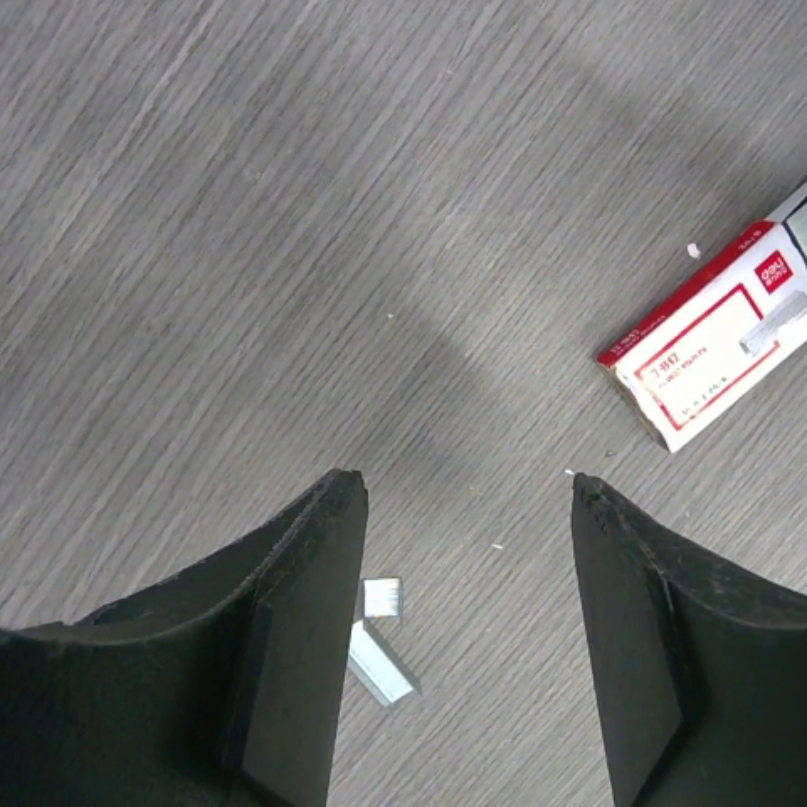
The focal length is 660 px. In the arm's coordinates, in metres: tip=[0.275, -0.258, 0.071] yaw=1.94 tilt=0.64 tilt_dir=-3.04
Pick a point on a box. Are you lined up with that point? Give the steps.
Box: pixel (772, 286)
Spot straight below the gripper: (431, 419)
Gap right in the picture: about 0.104 m
Gap up in the picture: about 0.040 m
Picture right, in the arm's axes = (cos(yaw), sin(yaw)) = (cos(1.94), sin(1.94)) = (-0.361, 0.933)
Picture up, in the arm's axes = (-sin(yaw), cos(yaw)) = (-0.933, -0.361)
Move = gap right * picture right + gap up * picture up = 0.104 * (-0.361, 0.933) + 0.040 * (-0.933, -0.361) = (-0.075, 0.083) m
New position = tip + move = (0.275, -0.258) + (-0.075, 0.083) = (0.200, -0.175) m
Length of the move = sqrt((-0.075)^2 + 0.083^2) = 0.112 m
Lined up (within 0.02 m)? 0.112 >= 0.02, so no
